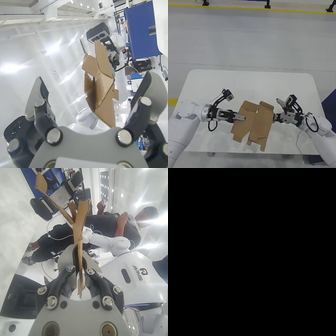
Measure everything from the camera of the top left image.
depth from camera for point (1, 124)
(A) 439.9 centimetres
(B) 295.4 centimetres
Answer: (B) 295.4 centimetres
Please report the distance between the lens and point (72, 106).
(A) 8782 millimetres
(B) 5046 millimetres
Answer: (B) 5046 millimetres
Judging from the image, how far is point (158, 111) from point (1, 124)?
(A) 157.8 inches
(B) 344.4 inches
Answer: (A) 157.8 inches
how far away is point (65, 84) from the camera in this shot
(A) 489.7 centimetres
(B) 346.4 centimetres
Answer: (A) 489.7 centimetres
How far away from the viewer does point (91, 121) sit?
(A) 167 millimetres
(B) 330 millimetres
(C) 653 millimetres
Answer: (C) 653 millimetres
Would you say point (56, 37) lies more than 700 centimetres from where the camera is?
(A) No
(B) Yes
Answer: (A) No
